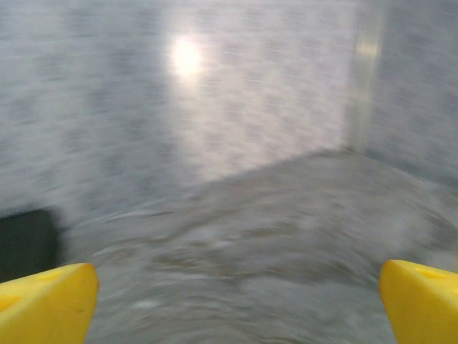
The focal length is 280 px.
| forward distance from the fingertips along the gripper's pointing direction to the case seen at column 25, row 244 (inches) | 9.8 |
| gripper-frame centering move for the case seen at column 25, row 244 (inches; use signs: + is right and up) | [-12.1, -7.8] |
